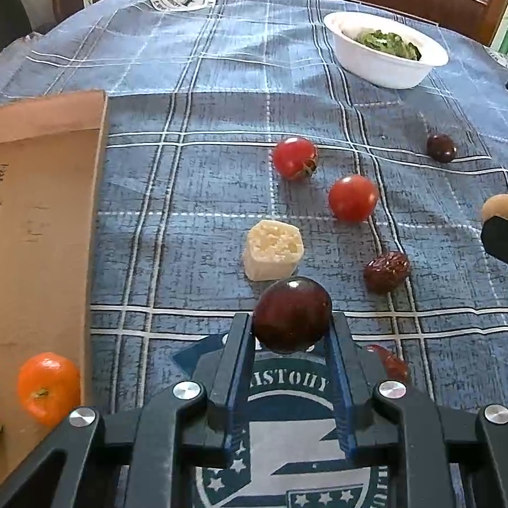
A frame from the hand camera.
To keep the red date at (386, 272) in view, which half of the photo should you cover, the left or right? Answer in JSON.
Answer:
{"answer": "left"}
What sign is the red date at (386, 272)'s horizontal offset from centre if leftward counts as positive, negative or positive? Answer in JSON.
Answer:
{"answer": "negative"}
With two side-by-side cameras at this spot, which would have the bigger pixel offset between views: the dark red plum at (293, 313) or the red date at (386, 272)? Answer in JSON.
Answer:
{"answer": "the dark red plum"}
